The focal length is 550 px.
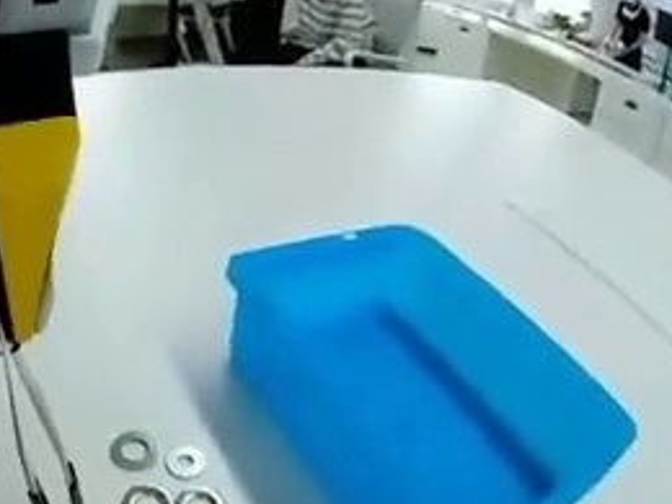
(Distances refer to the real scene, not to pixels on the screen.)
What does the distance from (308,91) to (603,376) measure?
0.54 metres

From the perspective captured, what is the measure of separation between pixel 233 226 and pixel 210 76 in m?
0.42

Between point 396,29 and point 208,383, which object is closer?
point 208,383

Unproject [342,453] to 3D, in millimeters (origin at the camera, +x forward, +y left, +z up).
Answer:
(189, -5, -71)

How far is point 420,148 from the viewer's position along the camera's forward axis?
600 millimetres

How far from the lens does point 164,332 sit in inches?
10.37

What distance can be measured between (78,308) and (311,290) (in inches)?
4.83

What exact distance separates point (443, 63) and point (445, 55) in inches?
2.12

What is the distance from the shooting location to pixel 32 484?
0.17 meters

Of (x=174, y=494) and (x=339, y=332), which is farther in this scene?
(x=339, y=332)

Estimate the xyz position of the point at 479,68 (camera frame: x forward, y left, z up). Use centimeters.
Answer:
(307.0, -91.0, 107.1)

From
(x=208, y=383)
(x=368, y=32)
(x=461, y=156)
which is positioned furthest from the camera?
(x=368, y=32)

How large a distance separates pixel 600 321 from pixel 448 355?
17.2 cm

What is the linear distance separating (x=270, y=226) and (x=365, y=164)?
175 mm

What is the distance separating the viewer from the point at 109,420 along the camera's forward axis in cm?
20.8

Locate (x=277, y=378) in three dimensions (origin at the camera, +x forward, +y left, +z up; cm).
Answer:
(22.1, 2.3, -5.2)

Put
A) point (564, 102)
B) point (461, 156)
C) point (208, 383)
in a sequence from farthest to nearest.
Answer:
point (564, 102) > point (461, 156) > point (208, 383)

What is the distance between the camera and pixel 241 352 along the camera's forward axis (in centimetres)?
24.4

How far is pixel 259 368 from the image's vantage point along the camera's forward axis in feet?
0.76

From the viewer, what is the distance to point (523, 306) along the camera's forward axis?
370 millimetres

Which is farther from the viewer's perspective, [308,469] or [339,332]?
[339,332]

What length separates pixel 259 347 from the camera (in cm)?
22.8

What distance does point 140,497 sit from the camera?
7.11 inches
